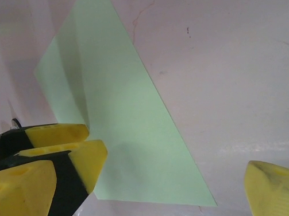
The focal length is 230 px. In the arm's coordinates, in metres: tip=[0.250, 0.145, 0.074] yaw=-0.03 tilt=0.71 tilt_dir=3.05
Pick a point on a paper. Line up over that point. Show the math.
Paper: at (125, 109)
Where the gripper would land: (217, 114)
Offset right in the picture ≈ -0.082 m
Offset up in the picture ≈ -0.025 m (as if seen from straight overhead; perspective puts the point's pixel above the landing spot)
Picture right, in the arm's axes = (cos(yaw), sin(yaw)) = (cos(-0.03), sin(-0.03)) = (1.000, -0.030)
Picture up, in the arm's axes = (-sin(yaw), cos(yaw)) = (0.030, 1.000)
Move = offset right × picture right + offset up × picture up = -0.082 × (1.000, -0.030) + (-0.025) × (0.030, 1.000) = (-0.083, -0.023) m
Target = tip + move = (0.250, 0.145) + (-0.083, -0.023) = (0.167, 0.122) m
Length of the move = √((-0.083)² + (-0.023)²) = 0.086 m
Lined up before the move (within 0.02 m)? 0.086 ≥ 0.02, so no
